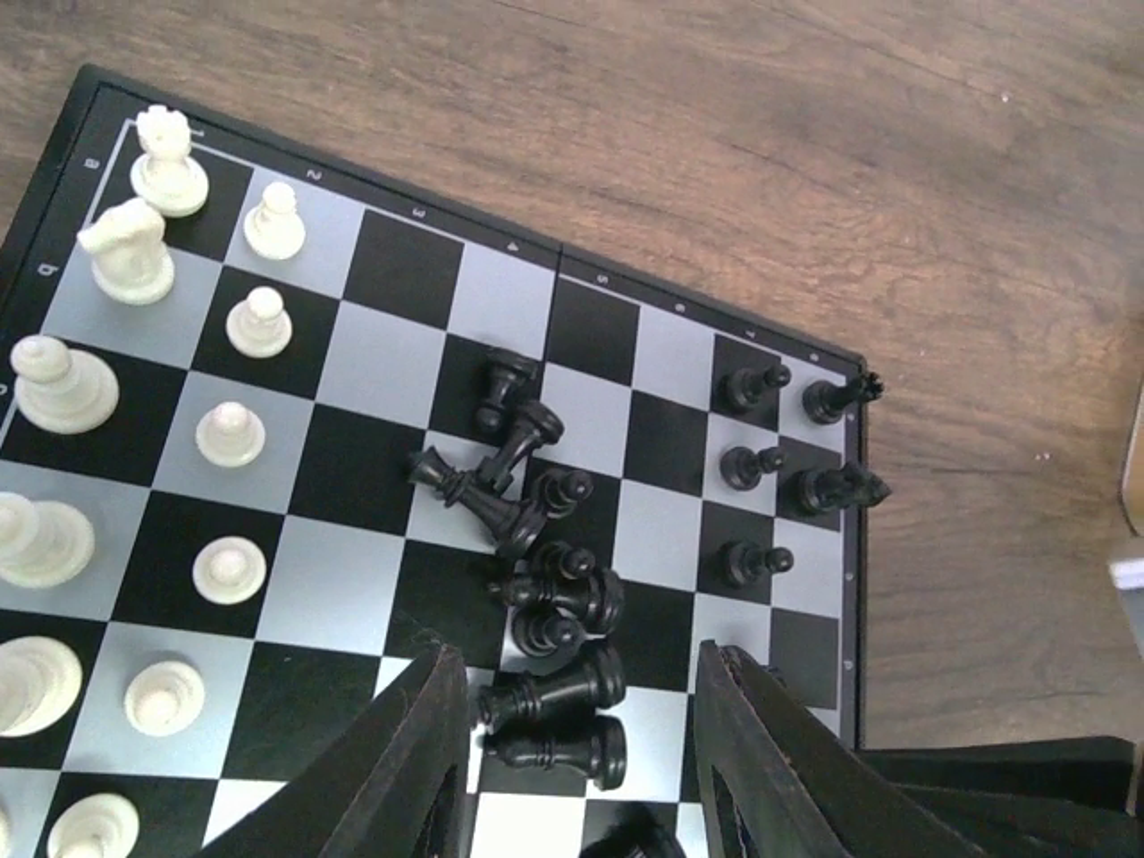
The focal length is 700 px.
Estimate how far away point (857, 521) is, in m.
0.269
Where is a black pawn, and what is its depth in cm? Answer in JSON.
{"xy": [828, 401], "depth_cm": 26.2}
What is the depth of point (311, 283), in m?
0.198
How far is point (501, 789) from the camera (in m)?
0.189
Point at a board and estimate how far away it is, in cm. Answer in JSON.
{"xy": [406, 281], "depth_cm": 21.1}
